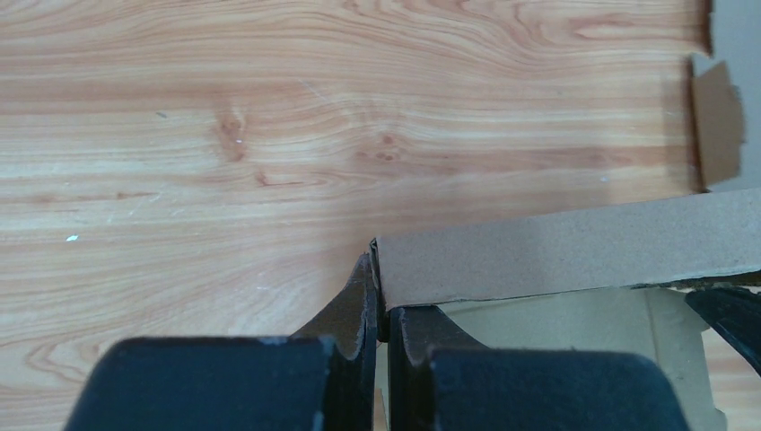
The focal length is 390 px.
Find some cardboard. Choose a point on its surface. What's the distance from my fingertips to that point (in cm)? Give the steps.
Where the fingertips would meet: at (383, 264), depth ≈ 14.9 cm
Cardboard: at (645, 242), depth ≈ 9.9 cm
Ahead = object depth - fingertip depth = 9.9 - 14.9 = -5.0 cm
Right of the fingertips ≈ 6.8 cm
Down from the fingertips ≈ -1.1 cm
Straight-line distance = √(ahead² + right² + down²) = √((-5.0)² + 6.8² + (-1.1)²) = 8.5 cm
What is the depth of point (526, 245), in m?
0.10
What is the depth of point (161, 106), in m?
0.22
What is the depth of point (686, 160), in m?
0.27
